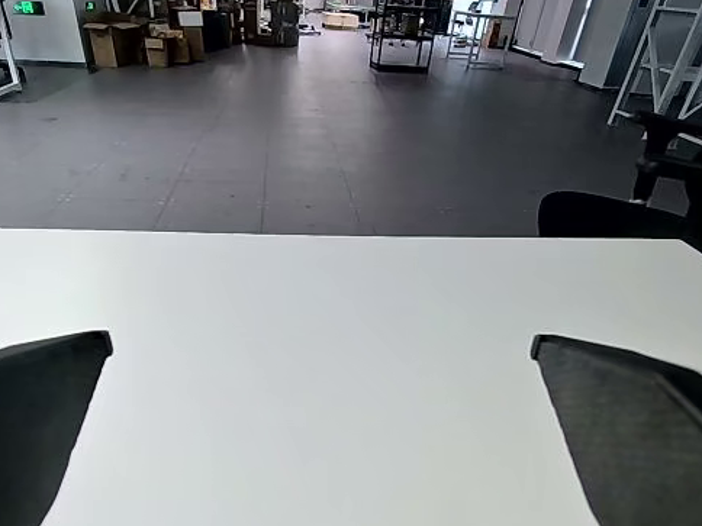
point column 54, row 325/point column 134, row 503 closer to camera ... point column 134, row 503
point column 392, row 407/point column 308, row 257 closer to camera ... point column 392, row 407
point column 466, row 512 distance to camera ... 20.8 cm
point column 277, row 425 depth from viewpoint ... 24.3 cm
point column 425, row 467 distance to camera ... 22.8 cm
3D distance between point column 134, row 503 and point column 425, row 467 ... 14.8 cm
